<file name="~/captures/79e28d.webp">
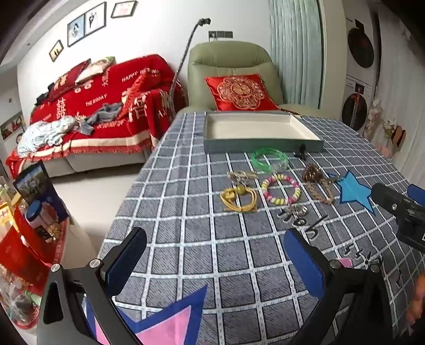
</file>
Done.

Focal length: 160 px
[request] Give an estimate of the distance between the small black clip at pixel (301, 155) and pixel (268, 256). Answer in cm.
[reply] 24 centimeters
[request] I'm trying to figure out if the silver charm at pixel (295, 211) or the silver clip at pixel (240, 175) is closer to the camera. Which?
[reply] the silver charm
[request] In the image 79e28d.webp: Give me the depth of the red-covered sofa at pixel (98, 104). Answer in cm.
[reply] 124 centimeters
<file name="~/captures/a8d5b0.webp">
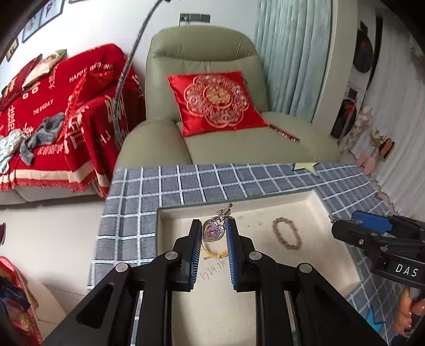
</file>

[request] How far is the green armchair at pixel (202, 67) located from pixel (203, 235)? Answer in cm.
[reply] 96 centimeters
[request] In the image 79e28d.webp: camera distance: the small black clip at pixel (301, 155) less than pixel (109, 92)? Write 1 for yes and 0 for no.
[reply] 1
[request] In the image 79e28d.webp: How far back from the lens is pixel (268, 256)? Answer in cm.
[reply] 17 centimeters
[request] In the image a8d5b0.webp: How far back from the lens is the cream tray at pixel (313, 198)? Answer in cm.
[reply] 28 centimeters
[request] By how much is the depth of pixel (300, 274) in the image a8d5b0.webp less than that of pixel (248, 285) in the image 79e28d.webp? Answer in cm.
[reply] 8 centimeters
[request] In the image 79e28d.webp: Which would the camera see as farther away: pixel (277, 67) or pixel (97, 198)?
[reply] pixel (277, 67)
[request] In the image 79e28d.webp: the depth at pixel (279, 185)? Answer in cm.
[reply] 26 centimeters
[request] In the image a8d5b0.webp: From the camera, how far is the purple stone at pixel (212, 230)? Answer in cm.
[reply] 13 centimeters
